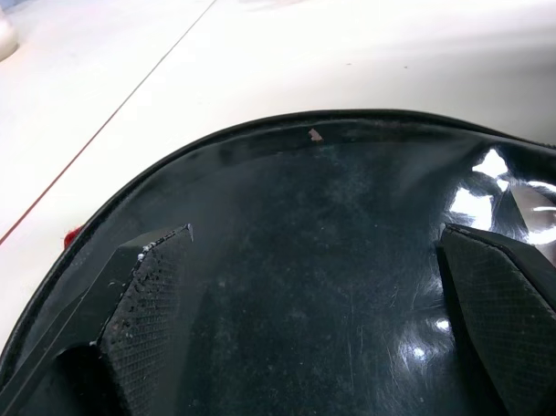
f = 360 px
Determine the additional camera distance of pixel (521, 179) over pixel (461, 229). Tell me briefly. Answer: Looks like 2.4 cm.
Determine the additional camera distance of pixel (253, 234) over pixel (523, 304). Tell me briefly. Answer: Looks like 5.8 cm.
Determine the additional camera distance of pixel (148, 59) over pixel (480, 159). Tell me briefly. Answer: Looks like 19.5 cm.
